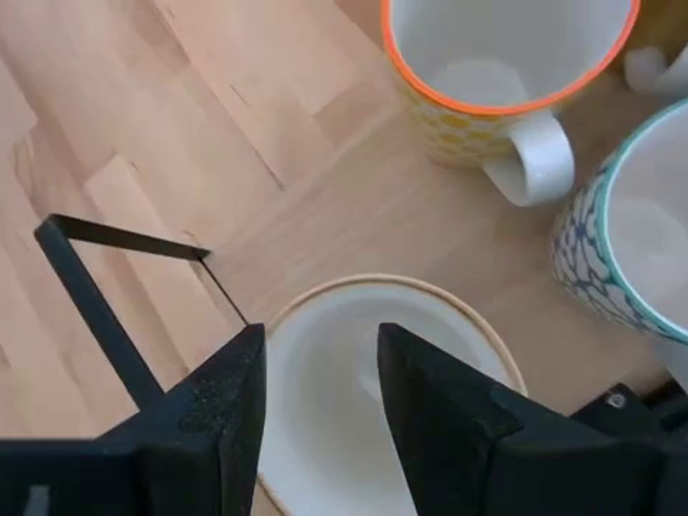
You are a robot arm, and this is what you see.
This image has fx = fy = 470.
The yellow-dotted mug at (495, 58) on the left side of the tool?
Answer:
no
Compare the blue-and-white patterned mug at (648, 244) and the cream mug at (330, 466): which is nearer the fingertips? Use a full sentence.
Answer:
Looking at the blue-and-white patterned mug at (648, 244) and the cream mug at (330, 466), the one closer to the robot's fingers is the cream mug.
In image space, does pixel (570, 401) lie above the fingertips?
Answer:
No.
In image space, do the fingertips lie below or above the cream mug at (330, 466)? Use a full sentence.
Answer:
The fingertips appear above the cream mug at (330, 466) in the frame.
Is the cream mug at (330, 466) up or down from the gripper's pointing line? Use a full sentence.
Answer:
To aim directly at the cream mug at (330, 466), the end effector must shift, in its own frame, down.
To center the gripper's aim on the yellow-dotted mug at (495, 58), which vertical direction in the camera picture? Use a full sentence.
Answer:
To point straight at the yellow-dotted mug at (495, 58), the robot's hand shifts in its camera picture up.
